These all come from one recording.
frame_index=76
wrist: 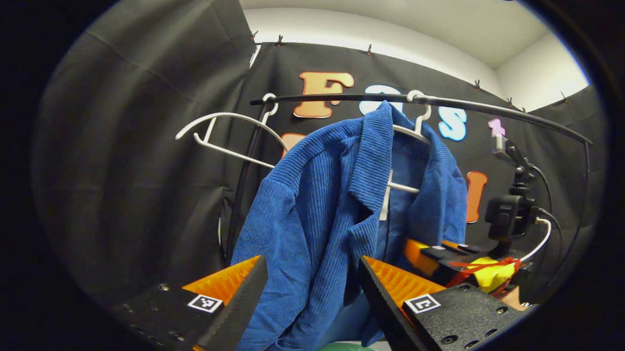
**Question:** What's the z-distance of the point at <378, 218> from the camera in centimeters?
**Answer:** about 20.7 cm

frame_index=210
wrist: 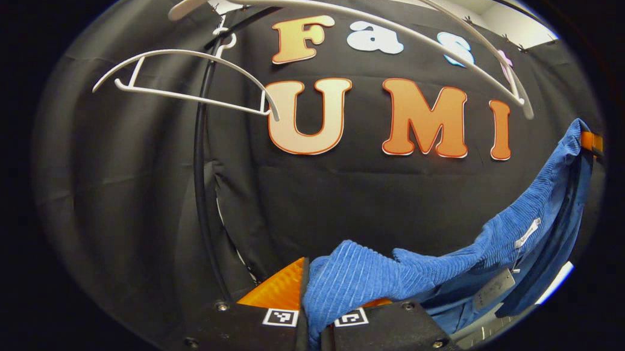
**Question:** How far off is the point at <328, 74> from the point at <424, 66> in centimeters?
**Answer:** about 38.6 cm

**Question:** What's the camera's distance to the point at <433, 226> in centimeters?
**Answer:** about 61.0 cm

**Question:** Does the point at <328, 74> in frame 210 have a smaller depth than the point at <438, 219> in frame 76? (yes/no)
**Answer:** no

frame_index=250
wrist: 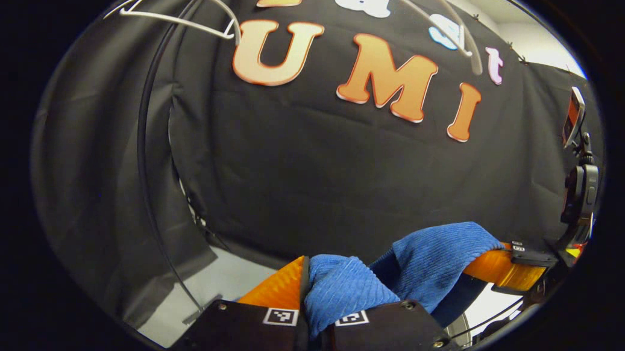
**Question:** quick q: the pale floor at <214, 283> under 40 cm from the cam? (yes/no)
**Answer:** no

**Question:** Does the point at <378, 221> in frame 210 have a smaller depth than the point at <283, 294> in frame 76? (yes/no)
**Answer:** no

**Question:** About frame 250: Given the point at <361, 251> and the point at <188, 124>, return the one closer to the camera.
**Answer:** the point at <188, 124>

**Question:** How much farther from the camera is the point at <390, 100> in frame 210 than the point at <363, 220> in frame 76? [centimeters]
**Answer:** 38.3 cm

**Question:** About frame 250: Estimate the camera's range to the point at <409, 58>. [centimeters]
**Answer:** about 52.8 cm

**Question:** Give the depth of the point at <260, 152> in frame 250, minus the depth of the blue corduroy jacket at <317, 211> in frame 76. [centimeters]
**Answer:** 48.6 cm

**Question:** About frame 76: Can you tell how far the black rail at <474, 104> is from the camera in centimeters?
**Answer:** about 21.7 cm

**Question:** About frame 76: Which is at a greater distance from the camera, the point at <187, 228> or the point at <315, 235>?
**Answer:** the point at <187, 228>

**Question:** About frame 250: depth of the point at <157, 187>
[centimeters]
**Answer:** about 58.5 cm

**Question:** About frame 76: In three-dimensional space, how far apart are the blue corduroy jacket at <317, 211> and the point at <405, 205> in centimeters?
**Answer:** about 16.5 cm

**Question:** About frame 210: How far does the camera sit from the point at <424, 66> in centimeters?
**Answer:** about 53.4 cm

